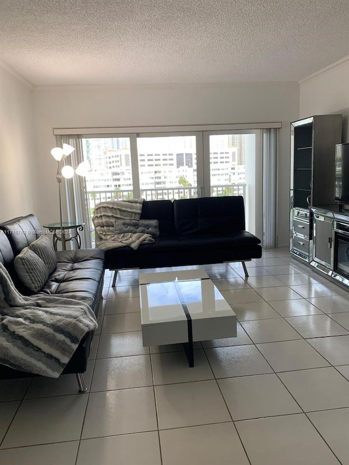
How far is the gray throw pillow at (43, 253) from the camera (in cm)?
306.2
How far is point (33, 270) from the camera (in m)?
2.645
